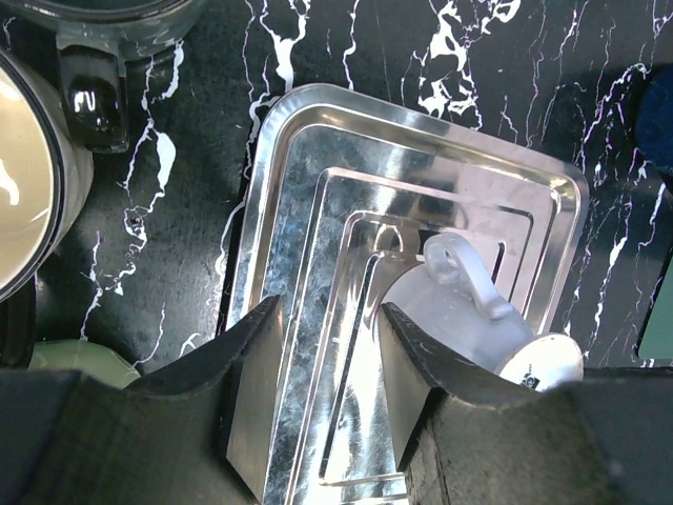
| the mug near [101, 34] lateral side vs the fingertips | left |
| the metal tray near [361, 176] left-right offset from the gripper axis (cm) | 1.5 to the right |
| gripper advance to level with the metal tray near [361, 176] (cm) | 11.2 |
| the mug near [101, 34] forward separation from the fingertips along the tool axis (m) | 0.039 |
